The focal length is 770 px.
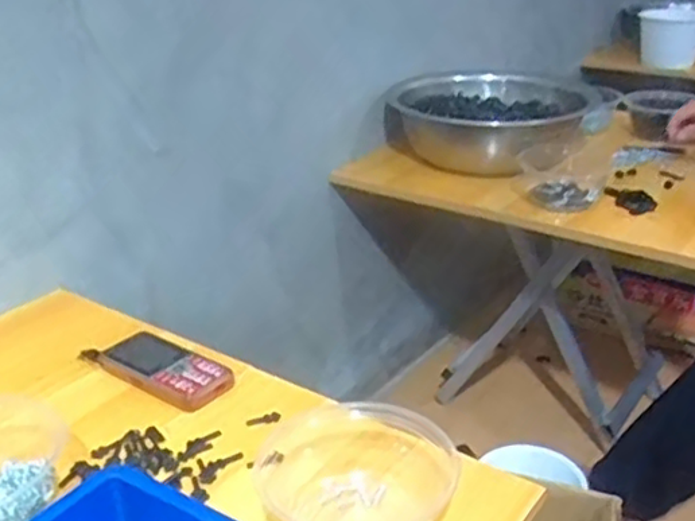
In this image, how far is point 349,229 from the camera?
1.34 meters

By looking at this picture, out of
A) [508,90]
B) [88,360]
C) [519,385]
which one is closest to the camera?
[88,360]

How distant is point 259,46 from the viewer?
111.0cm

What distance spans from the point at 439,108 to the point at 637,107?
36.8cm

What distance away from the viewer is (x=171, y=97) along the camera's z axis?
98.6 centimetres

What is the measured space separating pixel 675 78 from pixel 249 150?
1346 mm

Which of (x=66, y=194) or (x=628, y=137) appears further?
(x=628, y=137)

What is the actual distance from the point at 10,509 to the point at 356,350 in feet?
3.21

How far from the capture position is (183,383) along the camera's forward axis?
68.4cm

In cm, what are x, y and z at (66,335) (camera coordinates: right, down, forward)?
(-28.9, 7.9, 79.9)

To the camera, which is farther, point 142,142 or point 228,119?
point 228,119

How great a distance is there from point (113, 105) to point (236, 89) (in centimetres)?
23.3

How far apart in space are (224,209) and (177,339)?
0.39 m

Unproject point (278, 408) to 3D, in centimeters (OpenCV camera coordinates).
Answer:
(-6.0, 12.9, 66.4)

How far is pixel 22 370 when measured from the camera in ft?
2.45

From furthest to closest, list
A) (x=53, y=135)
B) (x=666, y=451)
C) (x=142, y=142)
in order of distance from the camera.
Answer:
(x=666, y=451)
(x=142, y=142)
(x=53, y=135)

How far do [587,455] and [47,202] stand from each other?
1.07 m

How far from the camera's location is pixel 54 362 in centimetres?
75.8

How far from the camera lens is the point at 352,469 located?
579mm

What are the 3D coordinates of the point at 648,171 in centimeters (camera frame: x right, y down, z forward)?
(47.4, -13.9, 120.2)

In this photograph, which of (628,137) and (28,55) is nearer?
(28,55)

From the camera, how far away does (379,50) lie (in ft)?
4.38

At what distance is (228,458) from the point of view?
60.9cm
